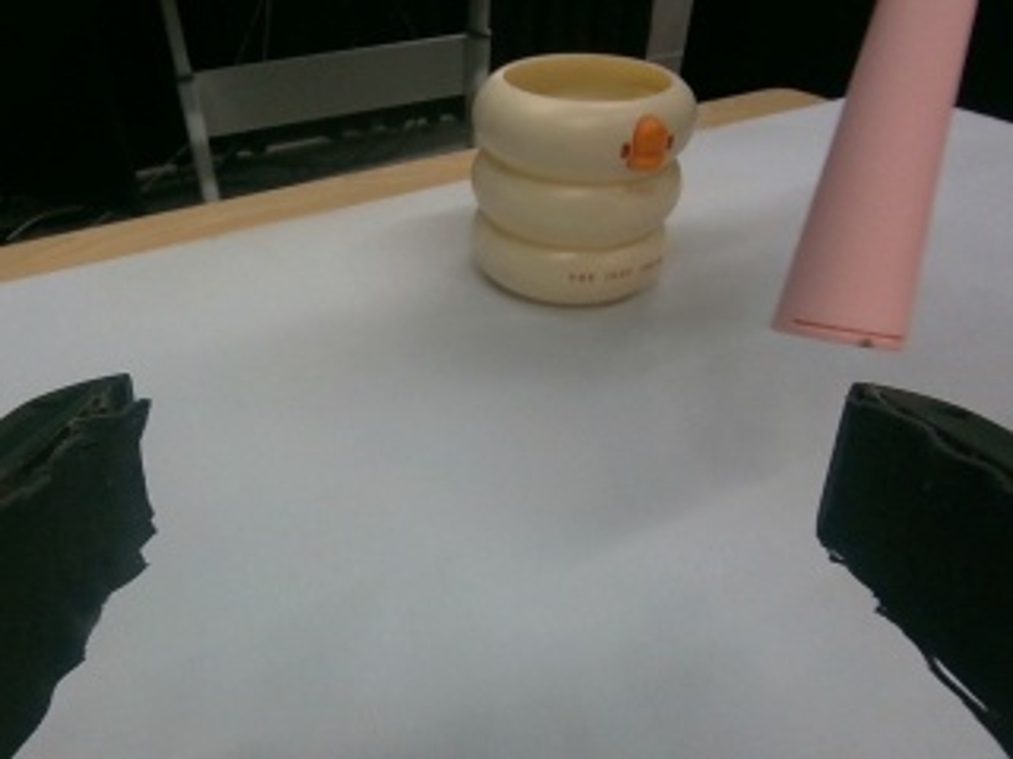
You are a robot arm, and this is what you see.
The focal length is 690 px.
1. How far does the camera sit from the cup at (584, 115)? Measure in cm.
28.7 centimetres
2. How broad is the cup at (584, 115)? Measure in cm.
9.6 centimetres
